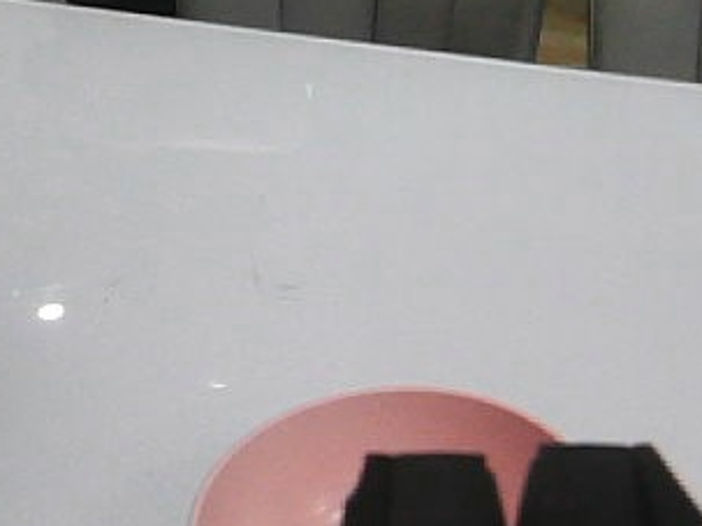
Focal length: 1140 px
Say how far the spot at 376,165 is from the spot at 281,26. I need it in cm. Return JSON.
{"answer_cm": 73.3}
the depth at the spot at 281,26 (cm)? Return JSON.
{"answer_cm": 143.0}
Of the spot at 487,485 and the spot at 376,165, which one is farther from the camera? Return JSON.
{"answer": "spot at 376,165"}
Say whether the spot at 679,429 is located less than 20cm from the camera that shot this. Return JSON.
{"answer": false}
Camera distance of the spot at 35,327 (cm)? Return JSON.
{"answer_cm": 57.8}
